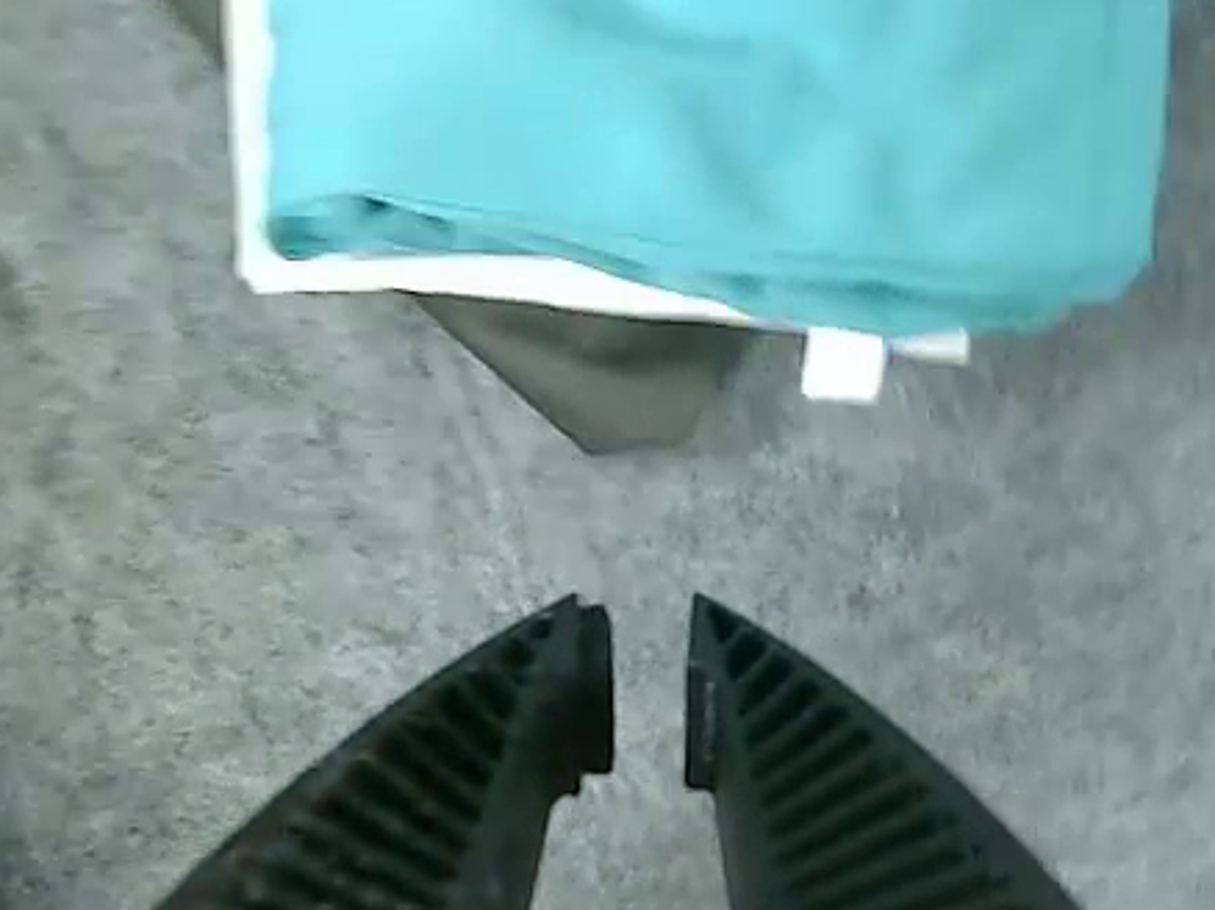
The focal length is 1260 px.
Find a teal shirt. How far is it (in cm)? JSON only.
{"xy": [705, 37], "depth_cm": 21.6}
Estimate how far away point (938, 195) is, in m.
0.215
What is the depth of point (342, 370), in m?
0.278
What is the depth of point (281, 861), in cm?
9.3
